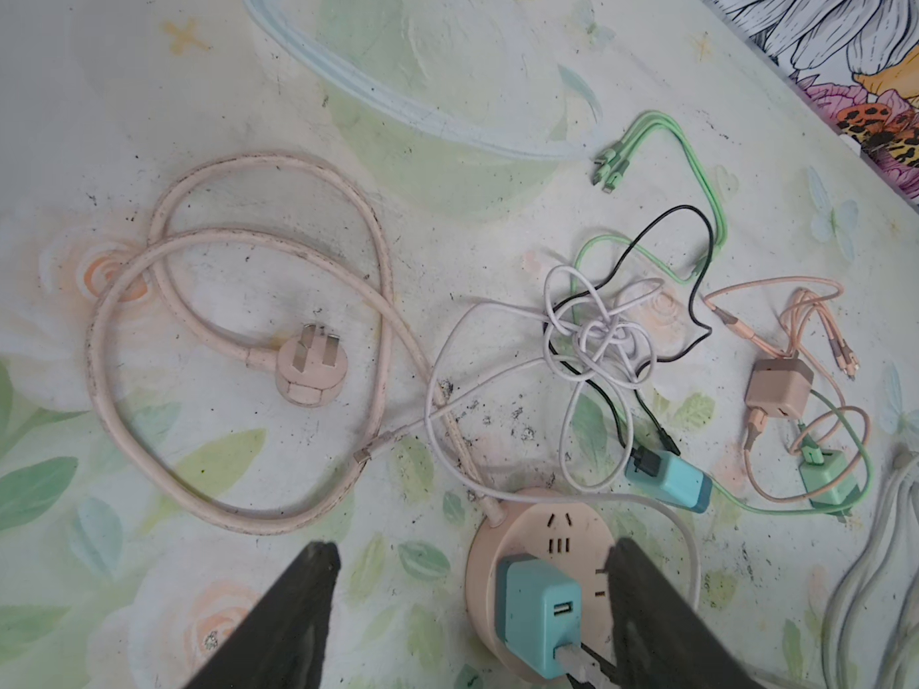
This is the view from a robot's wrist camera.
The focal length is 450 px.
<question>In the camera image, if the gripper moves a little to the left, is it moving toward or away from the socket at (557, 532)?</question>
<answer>Away from</answer>
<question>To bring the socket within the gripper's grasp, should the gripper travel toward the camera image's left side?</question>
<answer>No</answer>
